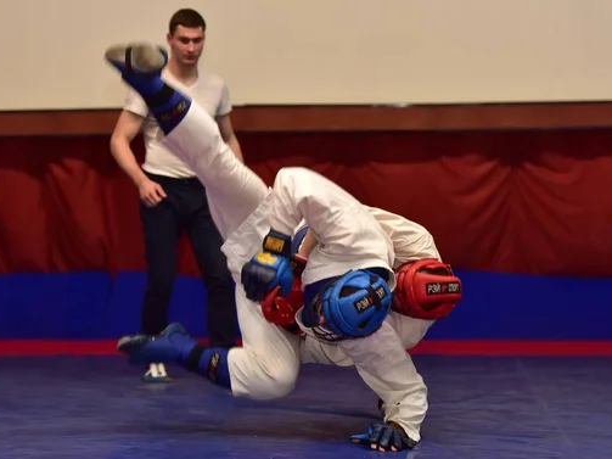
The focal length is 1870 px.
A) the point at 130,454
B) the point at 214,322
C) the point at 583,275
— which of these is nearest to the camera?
the point at 130,454

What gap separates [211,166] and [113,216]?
407 cm

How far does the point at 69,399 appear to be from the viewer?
25.8 ft

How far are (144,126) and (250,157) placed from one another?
1525 millimetres

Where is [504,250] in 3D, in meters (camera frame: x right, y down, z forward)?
(1.10, 0.11, 10.35)

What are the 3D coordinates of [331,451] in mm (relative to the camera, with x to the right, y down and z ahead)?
(86, 744, 6283)

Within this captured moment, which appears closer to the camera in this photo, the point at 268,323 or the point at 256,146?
the point at 268,323

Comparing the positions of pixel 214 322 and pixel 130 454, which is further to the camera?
pixel 214 322

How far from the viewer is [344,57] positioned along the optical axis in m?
10.2

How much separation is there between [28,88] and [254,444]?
4.46 metres

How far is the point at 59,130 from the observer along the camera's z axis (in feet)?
33.5

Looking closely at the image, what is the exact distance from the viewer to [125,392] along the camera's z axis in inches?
321

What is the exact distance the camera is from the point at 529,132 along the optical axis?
10185 mm

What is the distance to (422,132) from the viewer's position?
33.4 feet

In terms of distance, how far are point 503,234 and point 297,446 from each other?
4.14 metres

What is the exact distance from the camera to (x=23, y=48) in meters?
10.4

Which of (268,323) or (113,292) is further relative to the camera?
(113,292)

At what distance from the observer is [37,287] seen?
1061cm

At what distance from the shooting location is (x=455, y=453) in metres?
6.25

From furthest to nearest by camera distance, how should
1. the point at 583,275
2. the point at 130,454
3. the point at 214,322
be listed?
the point at 583,275 → the point at 214,322 → the point at 130,454

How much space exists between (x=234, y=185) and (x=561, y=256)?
382 cm

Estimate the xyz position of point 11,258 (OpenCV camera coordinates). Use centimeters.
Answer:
(-168, 17, 1064)

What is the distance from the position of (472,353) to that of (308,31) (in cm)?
199
